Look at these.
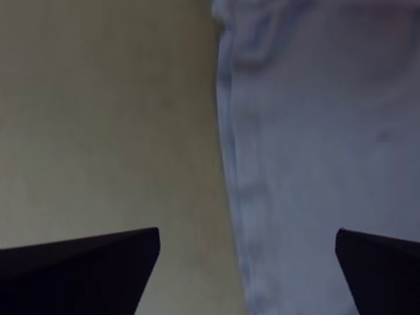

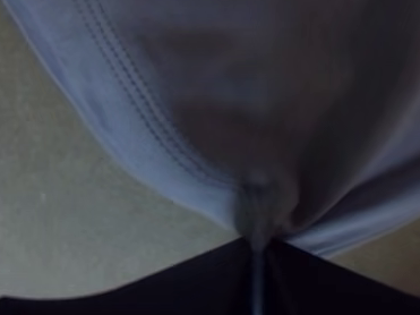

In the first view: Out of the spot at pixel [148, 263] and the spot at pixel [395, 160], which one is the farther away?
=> Farther: the spot at pixel [395, 160]
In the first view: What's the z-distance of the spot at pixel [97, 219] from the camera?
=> It's 219 millimeters away.
